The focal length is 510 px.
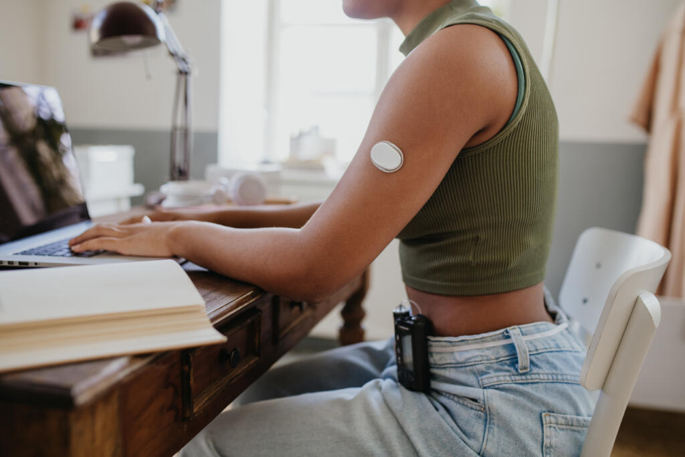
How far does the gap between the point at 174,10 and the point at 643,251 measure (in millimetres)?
2376

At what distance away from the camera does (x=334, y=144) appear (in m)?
2.54

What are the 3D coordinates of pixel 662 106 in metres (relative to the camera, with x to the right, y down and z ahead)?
(1.21, -0.46, 1.94)

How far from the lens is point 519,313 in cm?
73

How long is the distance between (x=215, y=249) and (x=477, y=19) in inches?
17.8

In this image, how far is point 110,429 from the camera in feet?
1.35

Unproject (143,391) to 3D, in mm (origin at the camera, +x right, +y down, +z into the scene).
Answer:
(-180, 147, 464)

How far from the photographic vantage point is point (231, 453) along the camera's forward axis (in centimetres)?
66

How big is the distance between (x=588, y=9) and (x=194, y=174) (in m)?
1.94

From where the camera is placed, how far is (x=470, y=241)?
0.69 m

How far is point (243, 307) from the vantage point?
2.03 ft

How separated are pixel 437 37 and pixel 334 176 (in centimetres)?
188

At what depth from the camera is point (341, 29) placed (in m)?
2.62

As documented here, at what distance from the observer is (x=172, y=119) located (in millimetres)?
2600

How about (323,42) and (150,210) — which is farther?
(323,42)

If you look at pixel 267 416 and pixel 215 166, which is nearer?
pixel 267 416

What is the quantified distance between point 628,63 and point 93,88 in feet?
8.36

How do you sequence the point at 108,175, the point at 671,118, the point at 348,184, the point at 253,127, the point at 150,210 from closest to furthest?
the point at 348,184 → the point at 150,210 → the point at 671,118 → the point at 108,175 → the point at 253,127

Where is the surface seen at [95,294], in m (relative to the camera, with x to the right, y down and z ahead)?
(-0.23, 0.06, 0.48)

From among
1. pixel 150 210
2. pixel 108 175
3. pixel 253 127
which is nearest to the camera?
pixel 150 210

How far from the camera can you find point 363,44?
8.56 ft

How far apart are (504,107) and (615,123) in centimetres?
189

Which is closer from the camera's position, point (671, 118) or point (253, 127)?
point (671, 118)
